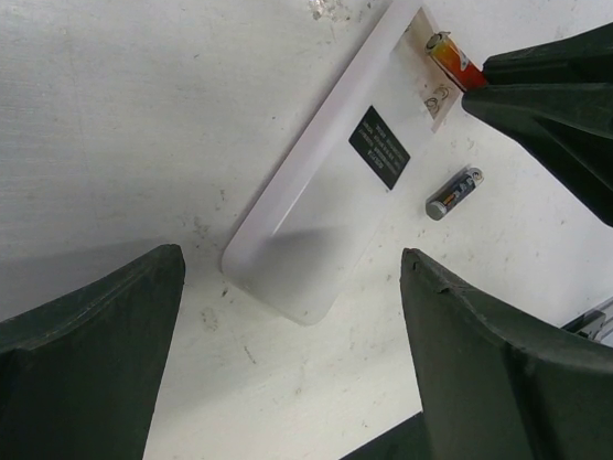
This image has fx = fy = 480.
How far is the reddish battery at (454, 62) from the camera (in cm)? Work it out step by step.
Actual size: about 2.9 cm
Endpoints: (432, 36), (476, 89)
Apparent size = sqrt((476 - 432)^2 + (89 - 36)^2) = 69 px
Depth = focal length * actual size / apparent size = 480 * 2.9 / 69 = 20.2 cm
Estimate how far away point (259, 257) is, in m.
0.161
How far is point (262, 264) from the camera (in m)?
0.162
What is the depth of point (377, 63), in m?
0.177
